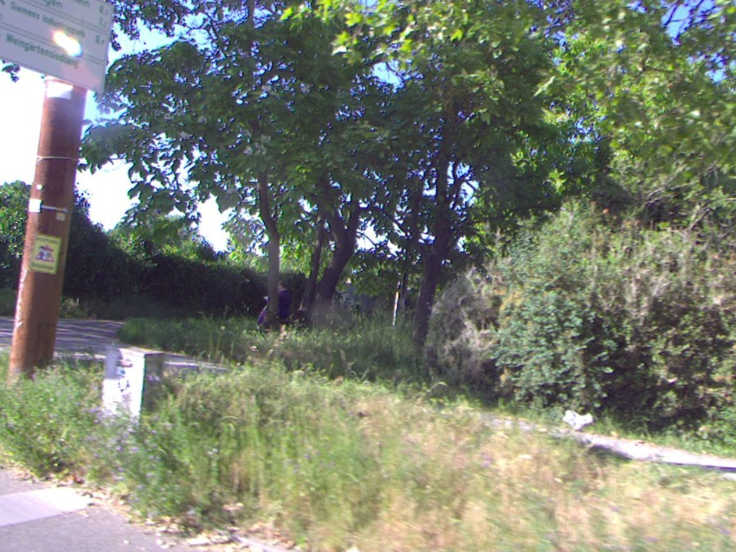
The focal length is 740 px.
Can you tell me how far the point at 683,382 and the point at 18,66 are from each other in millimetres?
7617

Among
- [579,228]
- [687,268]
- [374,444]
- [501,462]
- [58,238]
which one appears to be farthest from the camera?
[579,228]

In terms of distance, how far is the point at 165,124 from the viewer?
12.0m

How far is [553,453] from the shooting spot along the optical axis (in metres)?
5.29

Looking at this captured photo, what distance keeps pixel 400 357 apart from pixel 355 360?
2.67 m

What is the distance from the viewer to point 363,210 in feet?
61.3

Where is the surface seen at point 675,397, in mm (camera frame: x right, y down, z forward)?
(3734, 1420, 8611)

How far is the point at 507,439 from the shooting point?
555 cm

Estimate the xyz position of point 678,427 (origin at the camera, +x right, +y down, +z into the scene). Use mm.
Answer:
(3846, 1799, 8784)

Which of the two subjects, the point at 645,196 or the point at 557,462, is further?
the point at 645,196

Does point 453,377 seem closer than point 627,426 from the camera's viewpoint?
No

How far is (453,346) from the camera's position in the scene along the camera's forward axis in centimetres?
1037

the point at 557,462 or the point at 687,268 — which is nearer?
the point at 557,462

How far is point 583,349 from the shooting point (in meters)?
8.77

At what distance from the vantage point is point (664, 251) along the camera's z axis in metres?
9.09

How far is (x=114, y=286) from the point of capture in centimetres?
2094

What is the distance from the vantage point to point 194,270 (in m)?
23.6

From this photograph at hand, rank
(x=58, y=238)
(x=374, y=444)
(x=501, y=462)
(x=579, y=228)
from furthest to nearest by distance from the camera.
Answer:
(x=579, y=228), (x=58, y=238), (x=374, y=444), (x=501, y=462)

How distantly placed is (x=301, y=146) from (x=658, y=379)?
22.2ft

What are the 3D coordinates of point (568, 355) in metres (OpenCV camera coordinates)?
(2.51, 0.95, 9.01)

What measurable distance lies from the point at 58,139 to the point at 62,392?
234 centimetres

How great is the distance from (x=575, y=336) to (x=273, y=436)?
4452 millimetres

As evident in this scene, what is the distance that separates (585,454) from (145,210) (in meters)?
8.29
